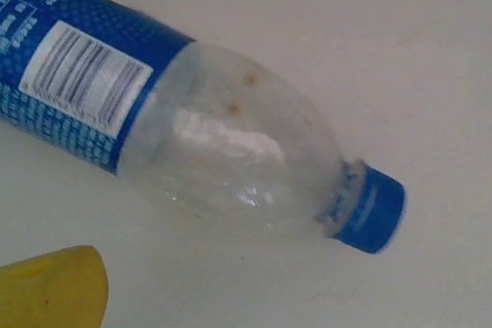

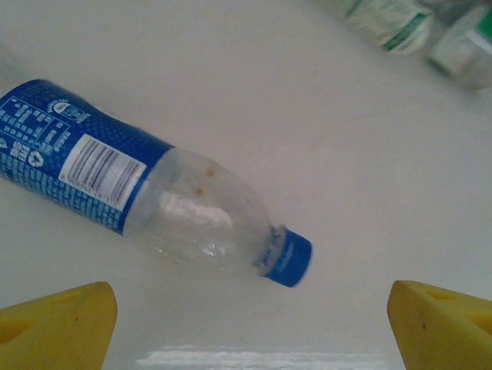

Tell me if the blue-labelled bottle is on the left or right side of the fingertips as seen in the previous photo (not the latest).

left

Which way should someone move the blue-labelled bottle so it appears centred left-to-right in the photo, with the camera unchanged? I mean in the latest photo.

right

